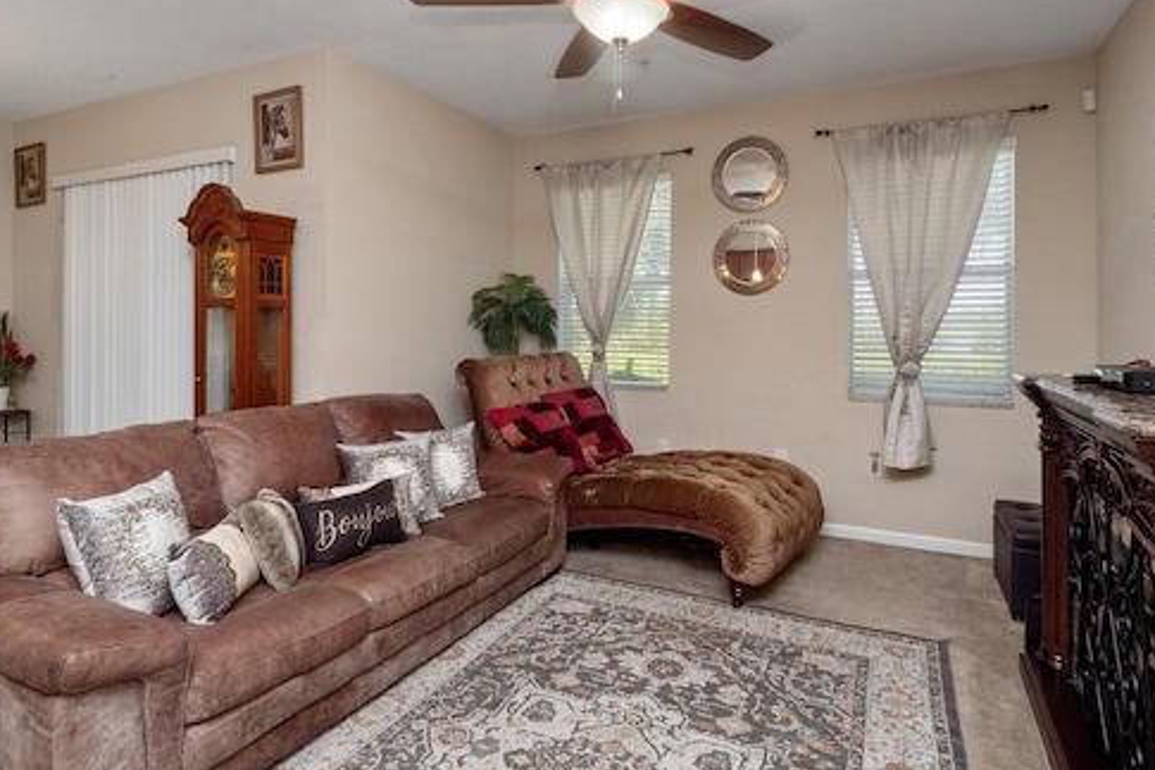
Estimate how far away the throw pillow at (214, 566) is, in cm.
186.1
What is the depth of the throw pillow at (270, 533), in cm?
211.1
